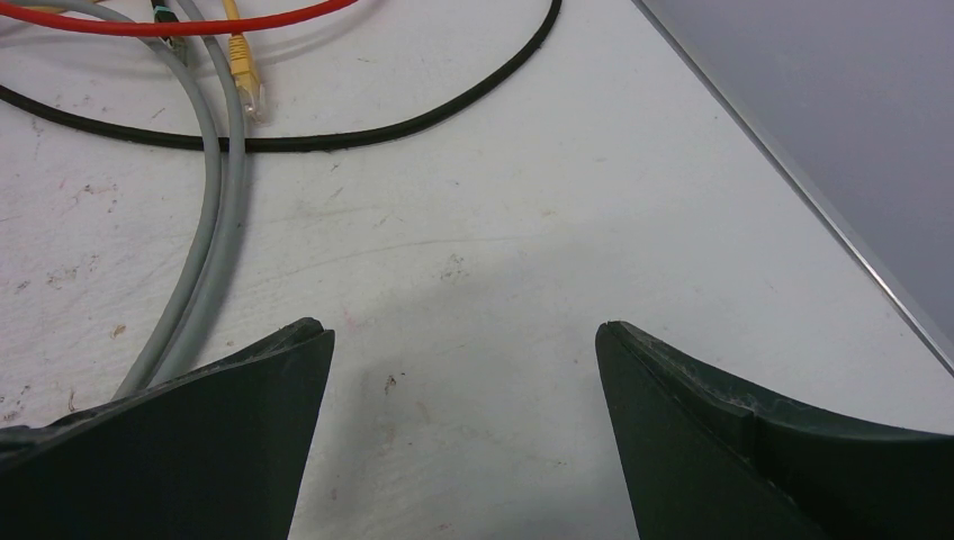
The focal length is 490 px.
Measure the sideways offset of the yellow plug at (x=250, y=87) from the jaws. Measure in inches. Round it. Left: 4in
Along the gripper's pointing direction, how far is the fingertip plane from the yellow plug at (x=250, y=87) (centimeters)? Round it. 14cm
